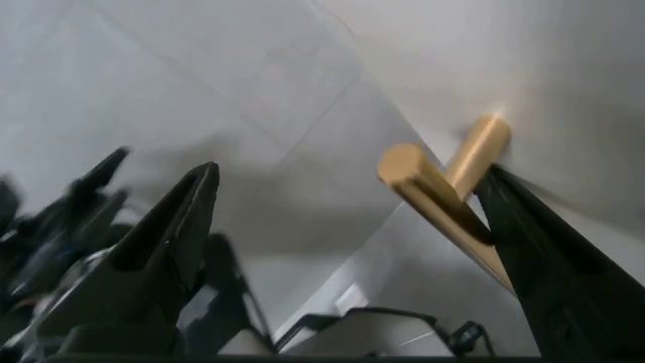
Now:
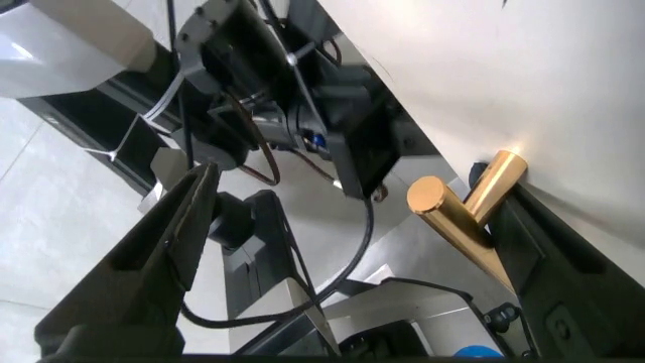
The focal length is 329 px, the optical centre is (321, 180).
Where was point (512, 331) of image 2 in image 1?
[477, 349]
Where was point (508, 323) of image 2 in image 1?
[473, 342]
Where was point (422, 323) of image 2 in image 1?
[391, 352]
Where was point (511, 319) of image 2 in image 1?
[475, 338]
